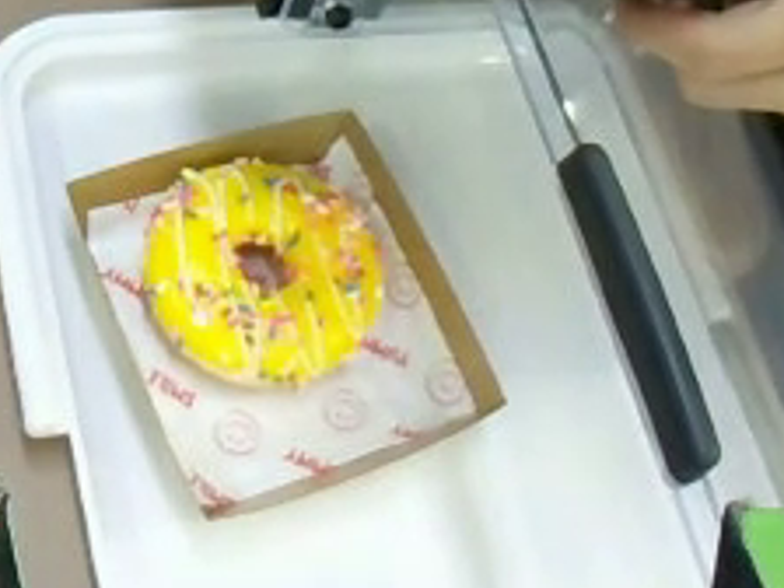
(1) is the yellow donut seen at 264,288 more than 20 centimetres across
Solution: No
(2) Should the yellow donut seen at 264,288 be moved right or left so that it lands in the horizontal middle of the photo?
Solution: Right
